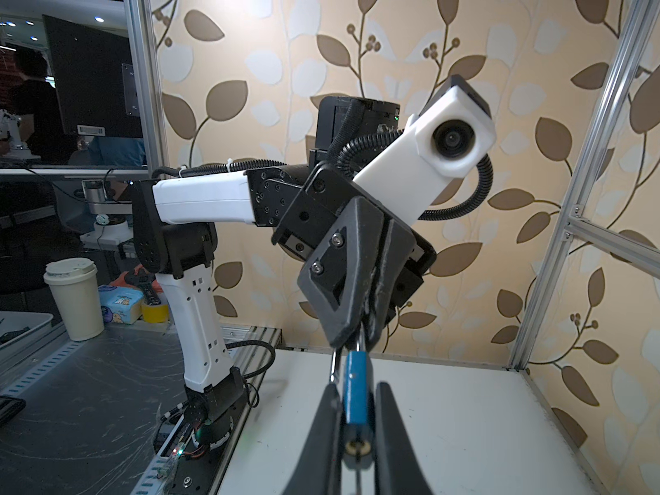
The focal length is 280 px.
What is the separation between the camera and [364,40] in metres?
0.594

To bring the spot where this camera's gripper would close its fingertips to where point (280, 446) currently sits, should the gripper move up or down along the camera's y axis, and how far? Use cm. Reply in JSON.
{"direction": "down", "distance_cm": 31.6}

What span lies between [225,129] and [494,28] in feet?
2.111

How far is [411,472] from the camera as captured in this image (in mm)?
63

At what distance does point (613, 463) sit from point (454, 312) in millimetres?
413

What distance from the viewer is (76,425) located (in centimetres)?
59.7

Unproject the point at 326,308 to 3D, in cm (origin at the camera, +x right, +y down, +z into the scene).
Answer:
(-0.1, 2.8, 14.0)

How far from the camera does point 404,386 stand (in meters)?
0.701

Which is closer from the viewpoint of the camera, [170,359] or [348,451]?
[348,451]

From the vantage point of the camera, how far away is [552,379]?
0.680 metres

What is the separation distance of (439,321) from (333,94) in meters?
0.649

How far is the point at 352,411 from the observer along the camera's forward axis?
79 mm

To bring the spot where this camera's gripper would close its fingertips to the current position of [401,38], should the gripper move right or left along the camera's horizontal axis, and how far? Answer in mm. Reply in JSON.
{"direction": "right", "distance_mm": 148}

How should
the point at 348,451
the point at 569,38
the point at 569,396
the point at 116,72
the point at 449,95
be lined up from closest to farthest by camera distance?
the point at 348,451, the point at 449,95, the point at 569,38, the point at 569,396, the point at 116,72

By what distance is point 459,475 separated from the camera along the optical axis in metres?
0.518

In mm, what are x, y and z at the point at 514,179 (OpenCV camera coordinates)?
(466, -160, 648)

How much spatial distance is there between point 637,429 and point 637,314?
7.76 inches

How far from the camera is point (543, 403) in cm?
66.6

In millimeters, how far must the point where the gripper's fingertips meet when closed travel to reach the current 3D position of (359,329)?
26

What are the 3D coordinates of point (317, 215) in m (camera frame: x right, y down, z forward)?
(-0.007, -0.020, 0.183)

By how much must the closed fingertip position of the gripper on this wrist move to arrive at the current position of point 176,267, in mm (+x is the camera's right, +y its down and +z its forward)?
(-219, -23, 316)

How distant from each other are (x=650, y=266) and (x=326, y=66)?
73.7 centimetres

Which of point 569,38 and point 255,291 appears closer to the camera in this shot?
point 569,38

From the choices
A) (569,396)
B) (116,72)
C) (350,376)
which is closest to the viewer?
(350,376)

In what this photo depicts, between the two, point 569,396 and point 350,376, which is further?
point 569,396

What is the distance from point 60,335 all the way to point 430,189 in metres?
1.024

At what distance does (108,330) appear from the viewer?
0.835 metres
